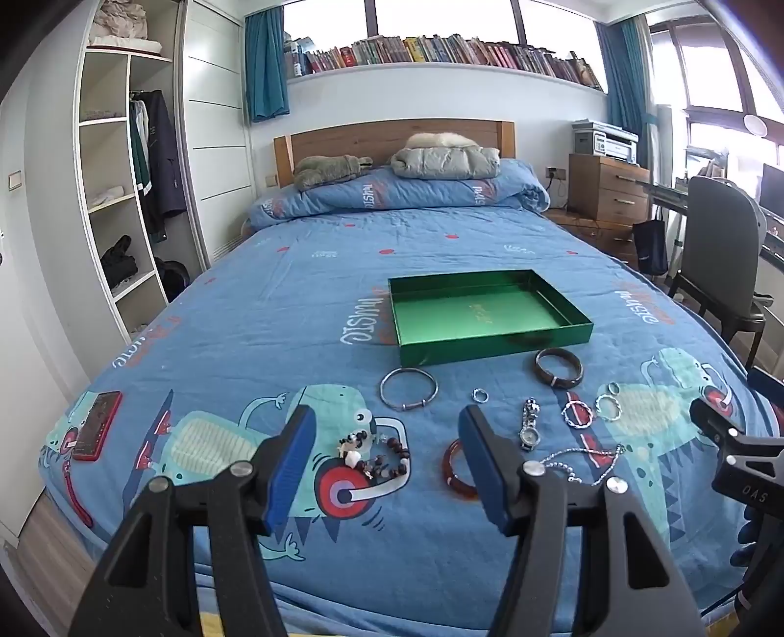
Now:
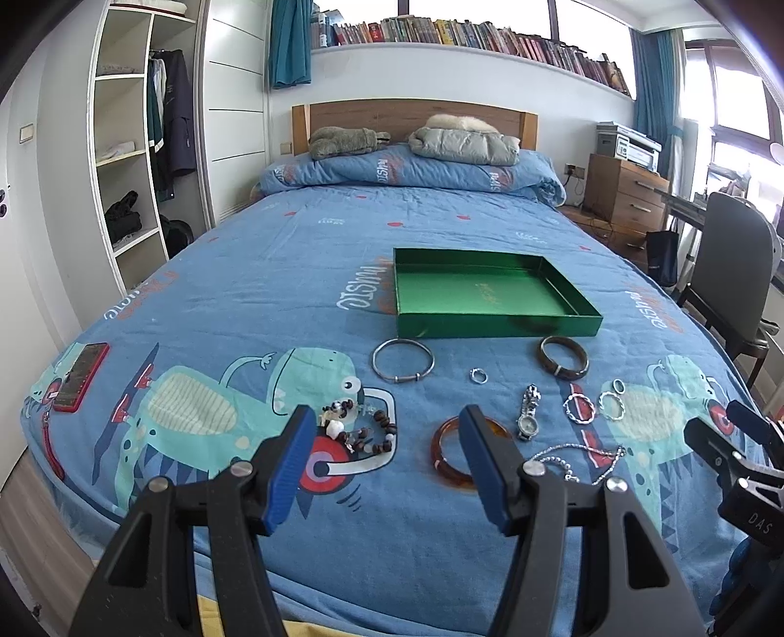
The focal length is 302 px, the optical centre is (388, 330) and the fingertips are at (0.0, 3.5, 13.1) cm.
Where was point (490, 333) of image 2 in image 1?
[487, 354]
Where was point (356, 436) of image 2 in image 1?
[373, 463]
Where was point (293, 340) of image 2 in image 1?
[303, 379]
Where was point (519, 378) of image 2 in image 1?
[518, 393]
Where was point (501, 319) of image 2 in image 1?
[496, 339]
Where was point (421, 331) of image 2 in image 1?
[423, 359]
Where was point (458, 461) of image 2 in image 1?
[467, 476]
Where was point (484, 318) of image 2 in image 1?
[480, 340]
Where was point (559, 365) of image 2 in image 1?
[555, 376]
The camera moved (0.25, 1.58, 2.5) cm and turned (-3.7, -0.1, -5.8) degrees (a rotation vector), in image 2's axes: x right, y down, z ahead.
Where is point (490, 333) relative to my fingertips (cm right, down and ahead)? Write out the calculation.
In image 1: (487, 354)
Lens distortion: too large to triangulate
Depth by eye ≈ 36.5 cm
Right of the camera ≈ 12.9 cm
Down from the camera ≈ 0.5 cm
From the fingertips = (right, down, depth) - fingertips = (12.9, 0.5, 36.5) - (0.0, 3.5, 13.1) = (12.9, -3.0, 23.4) cm
Between the fingers? no
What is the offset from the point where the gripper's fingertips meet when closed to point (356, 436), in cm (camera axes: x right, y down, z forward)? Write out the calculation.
In image 1: (373, 463)
Lens distortion: small
With the camera's turn undone = (373, 463) rotated by (3.7, 0.1, 5.8) degrees = (362, 438)
Parallax in x = 362 - 356 = 6 px, too small to triangulate
Depth by eye ≈ 26.7 cm
Right of the camera ≈ -2.9 cm
Down from the camera ≈ 9.9 cm
From the fingertips = (right, down, depth) - fingertips = (-2.9, 9.9, 26.7) - (0.0, 3.5, 13.1) = (-2.9, 6.4, 13.6) cm
Between the fingers? no
